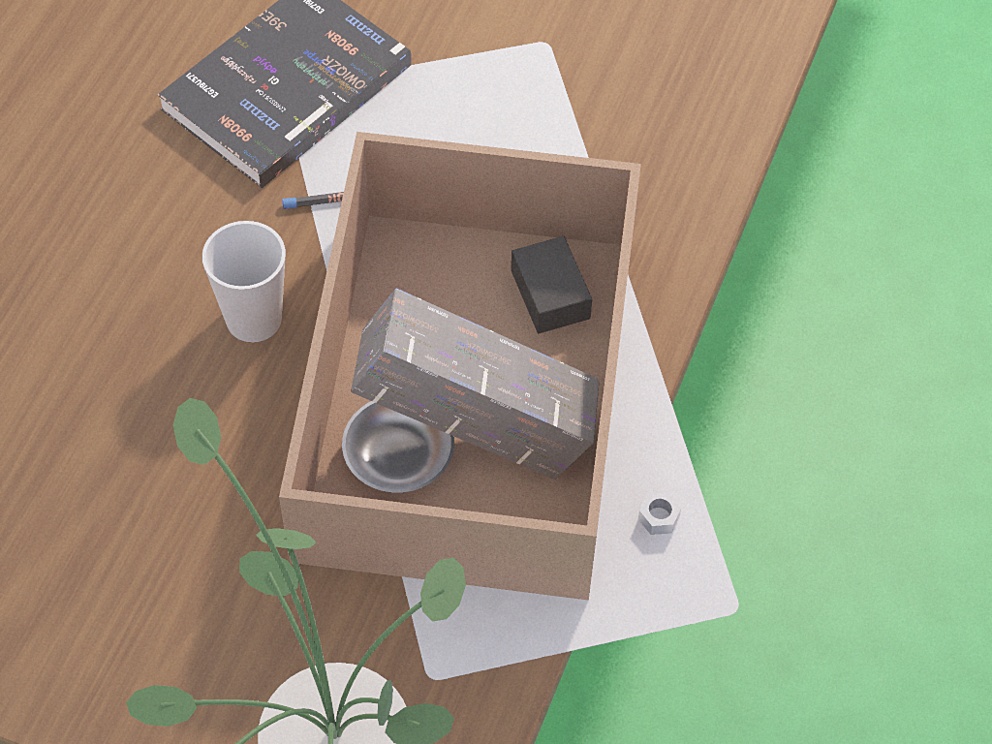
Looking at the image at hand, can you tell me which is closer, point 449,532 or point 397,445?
point 449,532

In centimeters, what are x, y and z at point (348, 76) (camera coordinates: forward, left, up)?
(203.3, 14.6, 29.2)

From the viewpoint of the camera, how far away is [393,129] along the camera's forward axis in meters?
2.027

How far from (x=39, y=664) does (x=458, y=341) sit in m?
0.444

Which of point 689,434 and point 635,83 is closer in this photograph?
point 635,83

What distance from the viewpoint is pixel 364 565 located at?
1763 millimetres

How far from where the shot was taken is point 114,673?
172.2cm

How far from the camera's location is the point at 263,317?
1.858 metres

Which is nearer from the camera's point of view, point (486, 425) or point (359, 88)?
point (486, 425)

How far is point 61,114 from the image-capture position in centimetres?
203.2

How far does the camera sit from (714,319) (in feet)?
8.970

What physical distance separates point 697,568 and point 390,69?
1.988 ft

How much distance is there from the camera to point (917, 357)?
8.880 ft

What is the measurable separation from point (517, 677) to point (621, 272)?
0.362m

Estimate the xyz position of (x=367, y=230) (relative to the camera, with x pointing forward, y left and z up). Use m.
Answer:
(1.959, 0.122, 0.135)

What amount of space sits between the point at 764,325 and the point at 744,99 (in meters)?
0.716

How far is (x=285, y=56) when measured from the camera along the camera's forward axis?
2045mm

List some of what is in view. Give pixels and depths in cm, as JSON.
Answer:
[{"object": "book", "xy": [284, 83], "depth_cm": 202.7}, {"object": "nut", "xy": [662, 503], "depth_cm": 180.3}]
